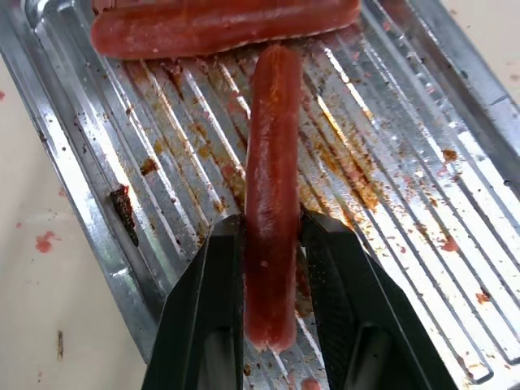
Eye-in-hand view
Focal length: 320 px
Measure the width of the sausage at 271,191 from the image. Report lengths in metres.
~0.016 m
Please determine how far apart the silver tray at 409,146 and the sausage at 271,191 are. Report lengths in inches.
~2.4 in
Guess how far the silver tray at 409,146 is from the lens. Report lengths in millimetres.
~119 mm
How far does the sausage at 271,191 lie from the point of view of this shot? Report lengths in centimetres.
~9.5 cm
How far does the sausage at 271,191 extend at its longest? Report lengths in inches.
~3.7 in
